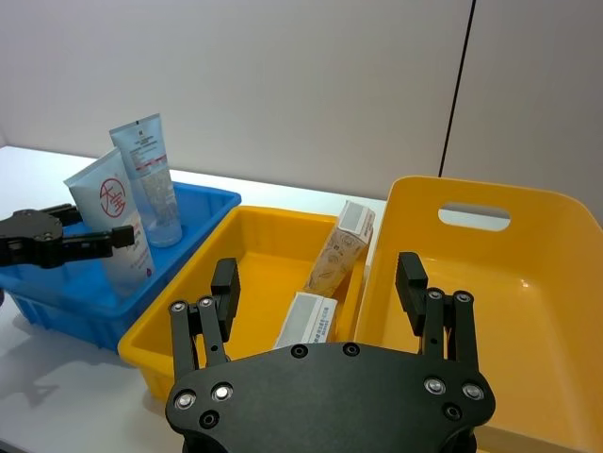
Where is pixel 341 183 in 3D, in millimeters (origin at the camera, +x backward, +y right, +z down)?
(-605, 62, -68)

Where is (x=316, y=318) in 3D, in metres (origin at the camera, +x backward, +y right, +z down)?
(-0.267, 0.009, 0.067)

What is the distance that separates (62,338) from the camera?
387mm

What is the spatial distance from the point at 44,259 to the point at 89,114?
0.51 meters

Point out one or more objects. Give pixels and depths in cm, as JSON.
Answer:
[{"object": "red round logo", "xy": [111, 196], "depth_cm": 34.4}]

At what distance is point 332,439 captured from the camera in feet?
0.32

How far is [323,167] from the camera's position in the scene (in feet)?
1.96

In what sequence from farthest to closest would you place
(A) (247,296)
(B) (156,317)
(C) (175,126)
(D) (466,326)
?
(C) (175,126) > (A) (247,296) > (B) (156,317) > (D) (466,326)

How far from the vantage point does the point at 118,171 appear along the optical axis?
0.35m

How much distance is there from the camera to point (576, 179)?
0.48 m

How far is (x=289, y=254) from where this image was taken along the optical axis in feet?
1.55

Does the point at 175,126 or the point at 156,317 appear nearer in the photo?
the point at 156,317

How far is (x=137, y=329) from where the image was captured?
30.4cm

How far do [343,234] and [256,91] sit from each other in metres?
0.31

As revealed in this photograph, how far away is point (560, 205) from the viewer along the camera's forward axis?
15.31 inches

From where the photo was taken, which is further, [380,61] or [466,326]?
[380,61]

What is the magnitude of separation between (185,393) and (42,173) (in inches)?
29.54

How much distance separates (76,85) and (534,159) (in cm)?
75.0
